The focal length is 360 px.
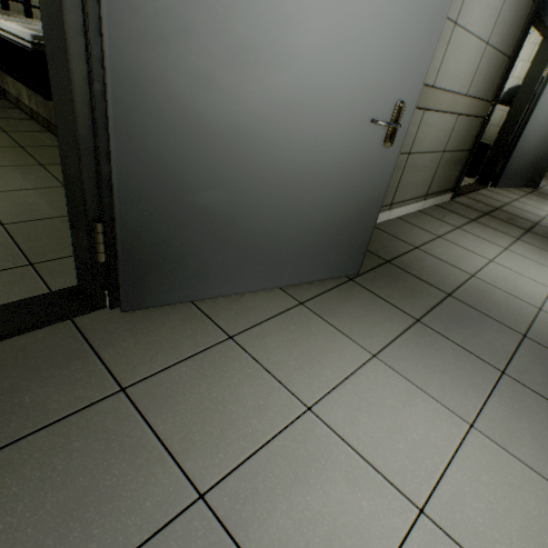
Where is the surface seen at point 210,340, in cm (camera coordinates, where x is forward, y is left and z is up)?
(165, 28, -31)

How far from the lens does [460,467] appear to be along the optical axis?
1.28 metres

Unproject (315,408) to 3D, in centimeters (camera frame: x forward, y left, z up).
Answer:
(141, -17, -54)

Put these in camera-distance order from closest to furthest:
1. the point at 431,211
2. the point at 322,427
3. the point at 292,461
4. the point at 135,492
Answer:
the point at 135,492 < the point at 292,461 < the point at 322,427 < the point at 431,211

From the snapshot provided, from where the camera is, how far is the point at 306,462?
122cm

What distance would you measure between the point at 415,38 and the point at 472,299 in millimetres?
1657

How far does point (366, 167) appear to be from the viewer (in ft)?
6.13

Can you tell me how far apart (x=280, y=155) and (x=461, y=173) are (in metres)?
3.69

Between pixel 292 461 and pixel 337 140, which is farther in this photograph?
pixel 337 140

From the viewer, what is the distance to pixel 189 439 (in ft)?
4.03

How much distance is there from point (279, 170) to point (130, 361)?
1.04 meters

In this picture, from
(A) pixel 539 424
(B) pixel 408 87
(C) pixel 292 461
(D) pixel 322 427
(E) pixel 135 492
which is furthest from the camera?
(B) pixel 408 87

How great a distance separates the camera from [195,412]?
132 centimetres

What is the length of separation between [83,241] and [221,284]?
63 cm

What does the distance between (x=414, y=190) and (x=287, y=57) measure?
2635 millimetres

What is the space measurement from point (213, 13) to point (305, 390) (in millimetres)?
1421

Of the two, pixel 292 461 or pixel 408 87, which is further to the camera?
pixel 408 87

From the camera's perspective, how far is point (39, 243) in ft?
6.85

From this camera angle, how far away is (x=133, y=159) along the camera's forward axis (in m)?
1.34

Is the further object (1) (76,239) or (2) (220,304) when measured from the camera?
(2) (220,304)

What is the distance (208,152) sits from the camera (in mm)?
1447

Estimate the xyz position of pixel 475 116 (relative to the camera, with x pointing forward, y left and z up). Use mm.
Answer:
(3672, -2161, 1688)

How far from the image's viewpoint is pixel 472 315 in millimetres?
2206
